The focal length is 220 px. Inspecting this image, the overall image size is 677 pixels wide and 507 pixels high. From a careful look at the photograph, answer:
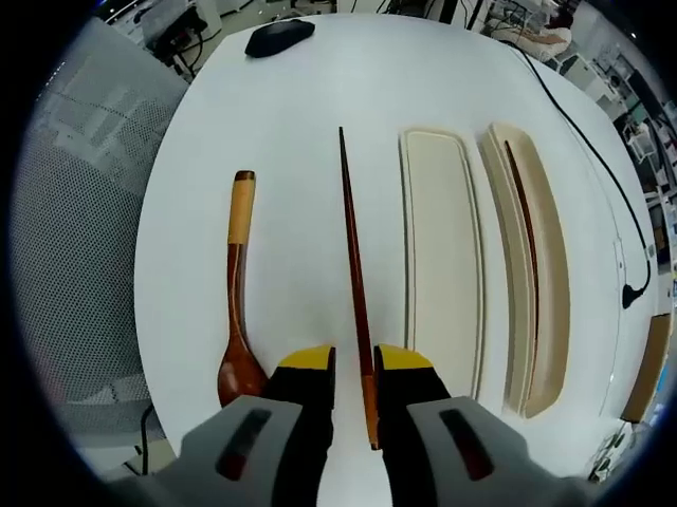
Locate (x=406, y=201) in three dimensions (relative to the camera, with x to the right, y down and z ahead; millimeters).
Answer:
(40, -33, 146)

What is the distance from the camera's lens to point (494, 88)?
190mm

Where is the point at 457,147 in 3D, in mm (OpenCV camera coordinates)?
(94, -87, 160)

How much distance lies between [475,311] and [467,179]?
10.0cm

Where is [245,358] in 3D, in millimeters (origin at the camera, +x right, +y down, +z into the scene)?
(-63, 68, 116)

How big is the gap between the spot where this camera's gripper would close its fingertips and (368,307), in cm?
2.0

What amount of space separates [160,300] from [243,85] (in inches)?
9.33

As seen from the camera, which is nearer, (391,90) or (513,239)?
(513,239)

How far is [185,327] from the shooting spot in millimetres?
127

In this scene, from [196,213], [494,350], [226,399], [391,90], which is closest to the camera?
[226,399]

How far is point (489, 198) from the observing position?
0.15m

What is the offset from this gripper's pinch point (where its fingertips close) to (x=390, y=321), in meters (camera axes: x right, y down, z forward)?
(0.015, -0.011, 0.003)

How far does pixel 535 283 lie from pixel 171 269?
289 mm

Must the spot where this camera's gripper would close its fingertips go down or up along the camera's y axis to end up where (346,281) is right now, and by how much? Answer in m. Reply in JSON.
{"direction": "up", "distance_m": 0.035}

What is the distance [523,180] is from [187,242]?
0.29m

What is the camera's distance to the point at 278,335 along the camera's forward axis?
12.8 centimetres

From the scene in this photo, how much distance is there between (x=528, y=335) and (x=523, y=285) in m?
0.04

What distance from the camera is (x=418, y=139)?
0.16 meters

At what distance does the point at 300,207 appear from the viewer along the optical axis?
0.480ft

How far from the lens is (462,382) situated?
12.0 centimetres

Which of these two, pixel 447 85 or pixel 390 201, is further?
pixel 447 85

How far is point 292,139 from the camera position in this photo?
15.9 centimetres

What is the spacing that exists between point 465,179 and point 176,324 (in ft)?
0.83

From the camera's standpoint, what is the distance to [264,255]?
0.14 metres

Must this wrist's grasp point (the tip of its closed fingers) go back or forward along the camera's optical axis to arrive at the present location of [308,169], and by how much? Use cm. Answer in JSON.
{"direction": "forward", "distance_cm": 2.5}

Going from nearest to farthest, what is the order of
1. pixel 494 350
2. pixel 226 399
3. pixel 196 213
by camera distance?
pixel 226 399 → pixel 494 350 → pixel 196 213

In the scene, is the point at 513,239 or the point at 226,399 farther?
the point at 513,239
